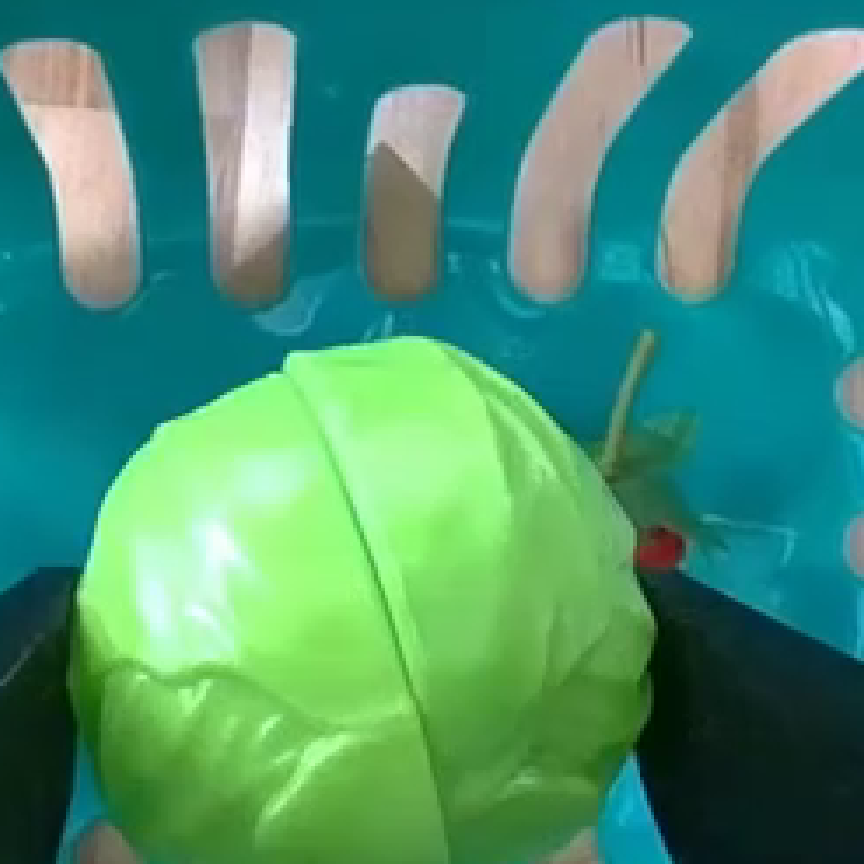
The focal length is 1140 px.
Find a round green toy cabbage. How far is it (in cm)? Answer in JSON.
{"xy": [369, 617], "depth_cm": 8.6}
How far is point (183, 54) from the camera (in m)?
0.14
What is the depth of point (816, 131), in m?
0.17
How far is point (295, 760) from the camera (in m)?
0.09
